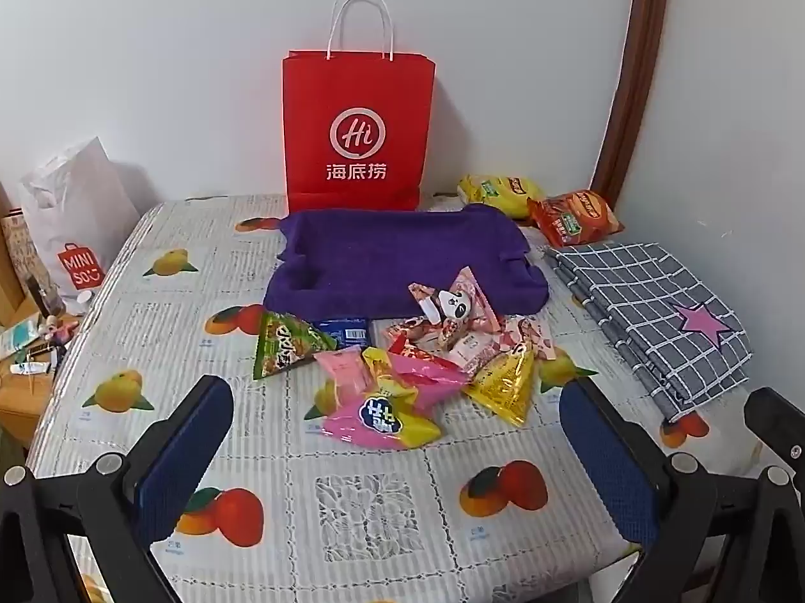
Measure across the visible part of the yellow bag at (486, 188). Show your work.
Physical size ≈ 13.3 cm
Edge pixels: (460, 180), (527, 201)
Size in pixels = √((527 - 460)² + (201 - 180)²) = 70 px
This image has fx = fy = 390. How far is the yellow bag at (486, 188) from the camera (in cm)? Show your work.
Depth = focal length · physical size / size in pixels = 390 · 13.3 / 70 = 74.1 cm
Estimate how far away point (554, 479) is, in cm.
30.0
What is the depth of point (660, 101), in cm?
62.9
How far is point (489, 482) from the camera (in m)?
0.298
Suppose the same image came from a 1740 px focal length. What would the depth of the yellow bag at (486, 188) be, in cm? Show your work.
Depth = focal length · physical size / size in pixels = 1740 · 13.3 / 70 = 330.6 cm
